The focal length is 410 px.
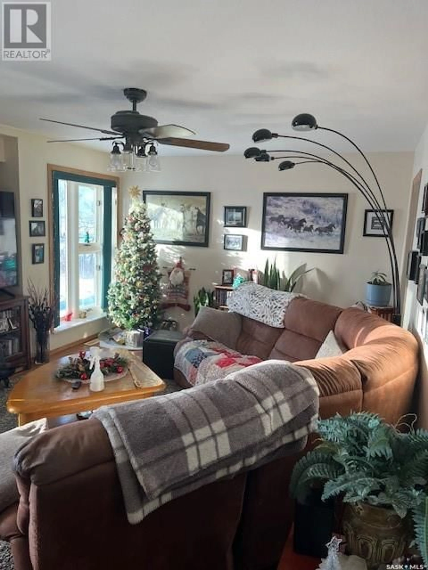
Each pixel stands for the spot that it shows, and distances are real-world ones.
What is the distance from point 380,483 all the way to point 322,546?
0.39 m

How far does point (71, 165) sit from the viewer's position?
4828mm

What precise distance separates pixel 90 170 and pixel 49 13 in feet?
12.0

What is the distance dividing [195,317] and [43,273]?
6.43 ft

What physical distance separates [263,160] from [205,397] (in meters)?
2.53

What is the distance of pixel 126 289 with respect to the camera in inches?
201

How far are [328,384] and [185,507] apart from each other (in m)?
0.73

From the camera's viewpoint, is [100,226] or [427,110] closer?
[427,110]

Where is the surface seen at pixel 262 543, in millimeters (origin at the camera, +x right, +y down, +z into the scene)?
(191, 1012, 1596)

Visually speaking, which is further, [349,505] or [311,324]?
[311,324]

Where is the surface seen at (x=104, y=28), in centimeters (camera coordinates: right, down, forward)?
(-46, -109, 174)

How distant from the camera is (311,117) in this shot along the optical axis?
7.27 ft

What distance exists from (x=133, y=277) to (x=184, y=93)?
111 inches

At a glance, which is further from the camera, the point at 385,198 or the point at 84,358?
the point at 385,198

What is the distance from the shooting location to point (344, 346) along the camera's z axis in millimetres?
3027

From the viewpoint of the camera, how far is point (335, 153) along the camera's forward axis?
4.27 metres

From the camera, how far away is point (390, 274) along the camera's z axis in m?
4.70

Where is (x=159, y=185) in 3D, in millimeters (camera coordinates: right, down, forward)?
(-746, -1360, 5547)

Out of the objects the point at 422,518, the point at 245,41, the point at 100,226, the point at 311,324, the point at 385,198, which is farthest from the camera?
the point at 100,226

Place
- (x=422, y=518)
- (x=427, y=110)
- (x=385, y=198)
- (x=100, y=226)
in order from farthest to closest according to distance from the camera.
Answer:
1. (x=100, y=226)
2. (x=385, y=198)
3. (x=427, y=110)
4. (x=422, y=518)

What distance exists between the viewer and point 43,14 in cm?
165

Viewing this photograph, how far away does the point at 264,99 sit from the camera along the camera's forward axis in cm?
270

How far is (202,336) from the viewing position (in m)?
4.01
